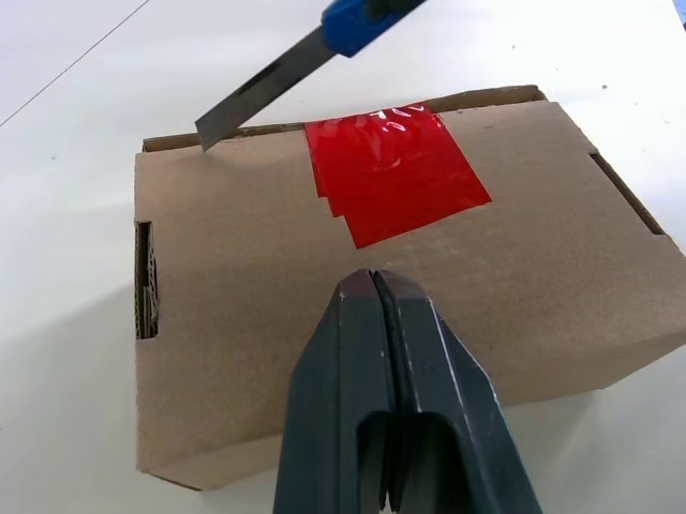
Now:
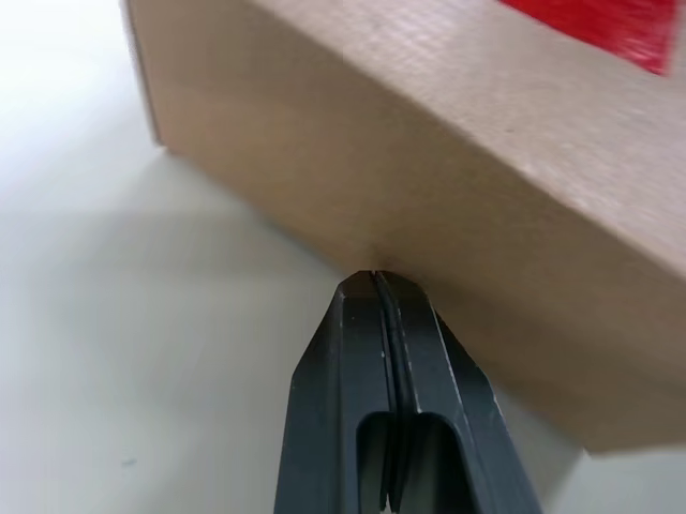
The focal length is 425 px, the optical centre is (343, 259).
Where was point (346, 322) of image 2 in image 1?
on the gripper
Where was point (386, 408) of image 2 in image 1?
on the gripper
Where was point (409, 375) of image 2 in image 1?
on the gripper
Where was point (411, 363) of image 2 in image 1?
on the gripper
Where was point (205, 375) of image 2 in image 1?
out of view
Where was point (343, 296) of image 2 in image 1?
on the gripper
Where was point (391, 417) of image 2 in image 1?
on the gripper
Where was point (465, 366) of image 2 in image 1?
on the gripper
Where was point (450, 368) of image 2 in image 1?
on the gripper
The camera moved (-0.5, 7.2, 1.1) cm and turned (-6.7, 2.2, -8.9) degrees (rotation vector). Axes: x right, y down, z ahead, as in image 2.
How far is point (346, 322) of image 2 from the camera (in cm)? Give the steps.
Match in image 1: it moves with the camera, so can't triangulate
Depth ~ 6.9 cm
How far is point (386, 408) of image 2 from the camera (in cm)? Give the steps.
Match in image 1: it moves with the camera, so can't triangulate
Depth ~ 5.7 cm
